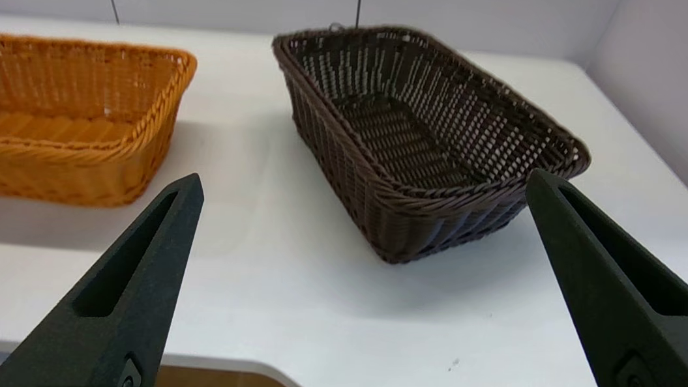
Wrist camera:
What depth would a depth sensor at the camera report for the surface at <273, 63>?
(A) 63 centimetres (B) 168 centimetres (C) 103 centimetres
Answer: (A) 63 centimetres
Give the depth of the surface at <353, 330> relative to the camera.
(A) 28 centimetres (B) 10 centimetres (C) 14 centimetres (D) 20 centimetres
Answer: (A) 28 centimetres
What distance is the surface at <494, 178> from the camera at?
(A) 25 centimetres (B) 40 centimetres
Answer: (B) 40 centimetres
What's the length of the vector from the surface at <494, 178> to the surface at <273, 63>?
(A) 38 centimetres (B) 8 centimetres (C) 17 centimetres
Answer: (A) 38 centimetres
